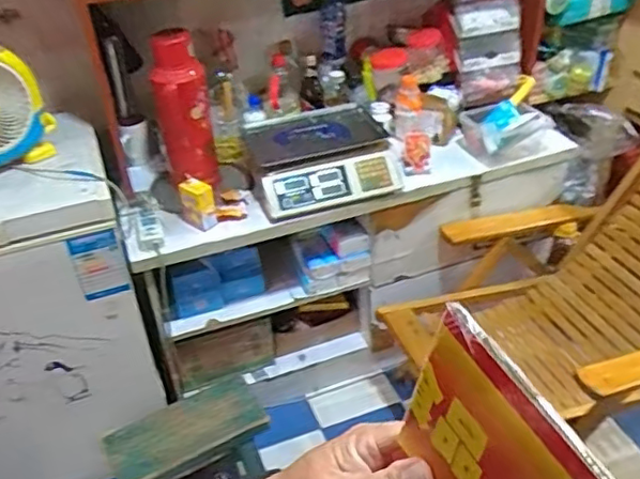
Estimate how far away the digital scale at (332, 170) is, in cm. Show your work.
Endpoints: (252, 175), (387, 140)
Real span ≈ 35.4 cm
Apparent span = √((387 − 252)² + (175 − 140)²) = 139 px
Focal length ≈ 630 px
Depth = focal length × real span / apparent span = 630 × 35.4 / 139 = 160.4 cm
